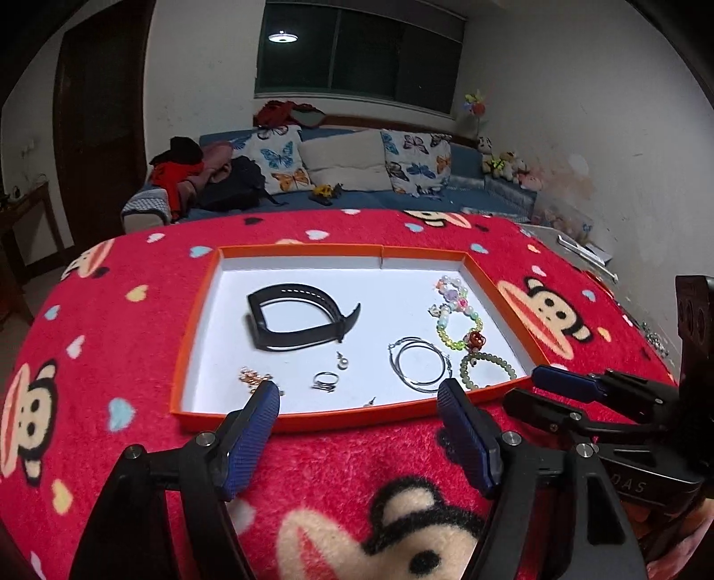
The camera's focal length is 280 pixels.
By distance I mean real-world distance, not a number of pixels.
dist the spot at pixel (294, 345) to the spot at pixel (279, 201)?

51 inches.

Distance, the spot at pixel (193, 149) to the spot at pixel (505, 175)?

88 inches.

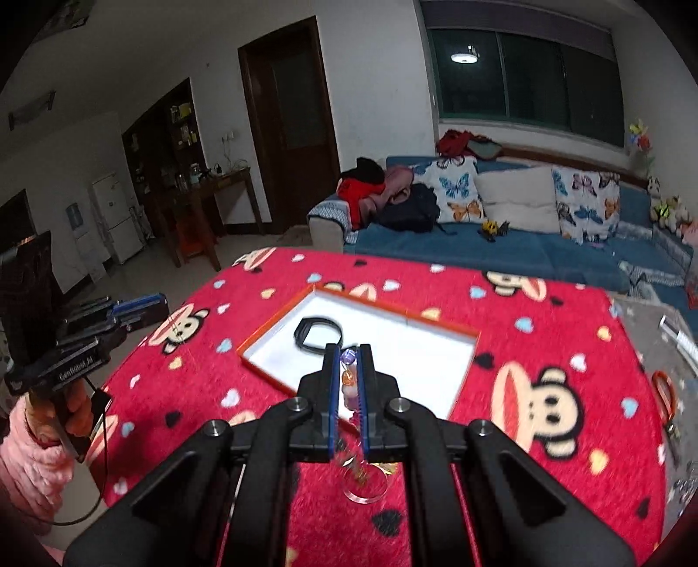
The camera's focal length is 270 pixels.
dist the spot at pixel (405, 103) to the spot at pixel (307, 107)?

38 inches.

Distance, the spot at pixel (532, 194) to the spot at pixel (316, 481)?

73 inches.

